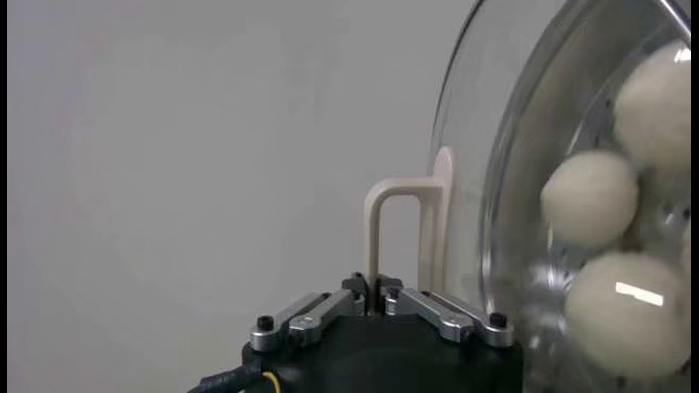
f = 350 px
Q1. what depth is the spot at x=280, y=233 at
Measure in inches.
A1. 19.9

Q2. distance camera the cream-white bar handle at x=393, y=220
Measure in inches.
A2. 19.9

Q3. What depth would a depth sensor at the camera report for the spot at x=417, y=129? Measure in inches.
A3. 19.4

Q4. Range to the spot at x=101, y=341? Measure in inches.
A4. 20.2

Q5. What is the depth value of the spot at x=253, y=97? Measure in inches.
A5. 19.1

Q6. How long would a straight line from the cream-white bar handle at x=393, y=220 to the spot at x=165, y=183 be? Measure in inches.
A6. 12.9

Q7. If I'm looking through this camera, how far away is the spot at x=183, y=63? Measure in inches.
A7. 18.8

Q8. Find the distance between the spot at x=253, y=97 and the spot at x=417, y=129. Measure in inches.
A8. 9.2

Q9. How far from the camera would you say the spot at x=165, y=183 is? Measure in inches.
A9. 19.4

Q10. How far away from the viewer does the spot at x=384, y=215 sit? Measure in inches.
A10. 19.9

